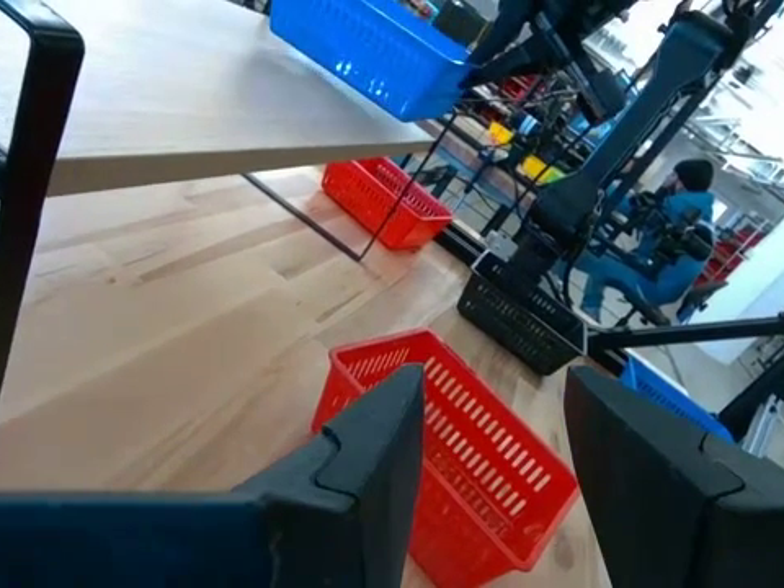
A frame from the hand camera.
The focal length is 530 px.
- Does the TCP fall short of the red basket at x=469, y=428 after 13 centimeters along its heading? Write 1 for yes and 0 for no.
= 1
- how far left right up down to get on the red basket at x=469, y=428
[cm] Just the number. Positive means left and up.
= +0.1, -15.9
